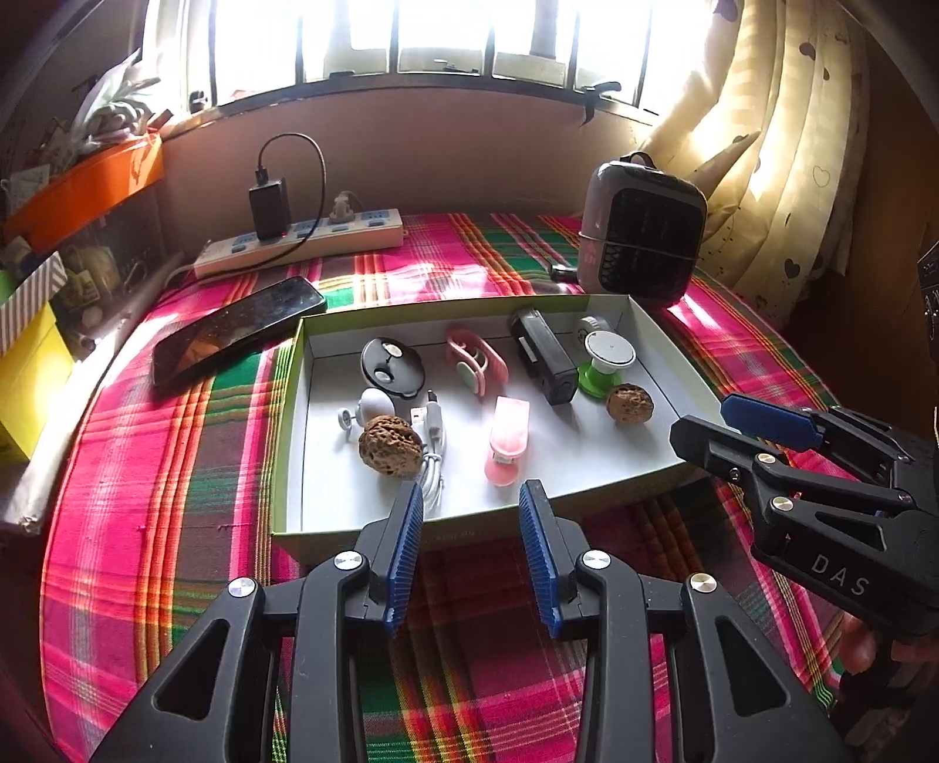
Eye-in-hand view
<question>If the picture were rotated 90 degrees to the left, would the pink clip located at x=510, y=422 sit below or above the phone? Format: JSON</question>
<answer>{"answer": "above"}</answer>
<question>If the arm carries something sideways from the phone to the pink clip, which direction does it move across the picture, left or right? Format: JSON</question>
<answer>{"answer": "right"}</answer>
